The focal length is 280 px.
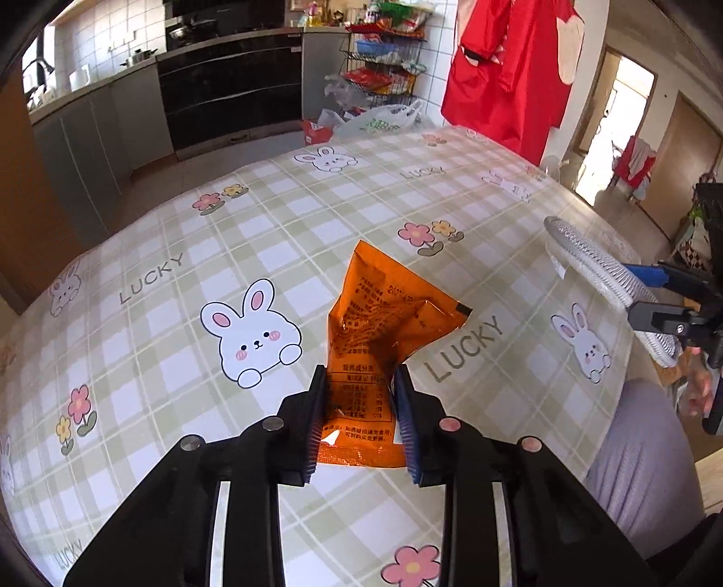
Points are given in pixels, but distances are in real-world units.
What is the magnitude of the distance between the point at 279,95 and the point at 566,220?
72.07 inches

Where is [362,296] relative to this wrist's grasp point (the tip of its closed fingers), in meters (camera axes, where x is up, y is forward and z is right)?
(0.036, 0.001, 0.001)

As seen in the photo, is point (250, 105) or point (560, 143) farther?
point (250, 105)

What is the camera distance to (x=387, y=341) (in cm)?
12.1

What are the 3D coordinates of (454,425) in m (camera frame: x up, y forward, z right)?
(-0.038, 0.075, 0.029)

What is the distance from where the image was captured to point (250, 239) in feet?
0.926

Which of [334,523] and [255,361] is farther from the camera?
[255,361]

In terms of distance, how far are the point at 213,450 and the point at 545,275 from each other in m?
0.362

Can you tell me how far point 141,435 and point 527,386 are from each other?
32.6 cm

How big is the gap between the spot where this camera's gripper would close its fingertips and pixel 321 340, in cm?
9.3

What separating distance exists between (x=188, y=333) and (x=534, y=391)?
308 mm

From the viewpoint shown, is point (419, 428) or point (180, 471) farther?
point (419, 428)

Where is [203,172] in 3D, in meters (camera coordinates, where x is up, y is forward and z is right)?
(0.738, 1.307, -0.908)

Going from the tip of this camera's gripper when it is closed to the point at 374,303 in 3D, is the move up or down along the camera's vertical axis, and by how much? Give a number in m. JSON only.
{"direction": "up", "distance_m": 0.033}

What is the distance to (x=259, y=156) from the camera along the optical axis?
55.84 inches

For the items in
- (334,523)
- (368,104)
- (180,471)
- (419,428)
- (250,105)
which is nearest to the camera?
(180,471)

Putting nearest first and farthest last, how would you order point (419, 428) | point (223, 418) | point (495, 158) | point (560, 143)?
point (419, 428) < point (223, 418) < point (495, 158) < point (560, 143)

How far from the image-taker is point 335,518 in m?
0.139

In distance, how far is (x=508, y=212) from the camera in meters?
0.364

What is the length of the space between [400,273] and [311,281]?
13.7 centimetres

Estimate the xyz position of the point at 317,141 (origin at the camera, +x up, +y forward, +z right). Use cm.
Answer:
(80.7, 124.5, -21.2)

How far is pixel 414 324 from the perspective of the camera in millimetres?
124

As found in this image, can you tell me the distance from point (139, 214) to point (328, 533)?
1562 mm

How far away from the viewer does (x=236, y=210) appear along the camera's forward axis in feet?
1.030

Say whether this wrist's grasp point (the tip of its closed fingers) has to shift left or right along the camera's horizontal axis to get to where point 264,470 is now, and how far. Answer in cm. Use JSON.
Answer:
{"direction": "left", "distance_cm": 2.3}

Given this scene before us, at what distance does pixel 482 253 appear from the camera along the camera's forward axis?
0.297 m

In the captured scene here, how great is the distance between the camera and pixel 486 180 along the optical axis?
1.377 feet
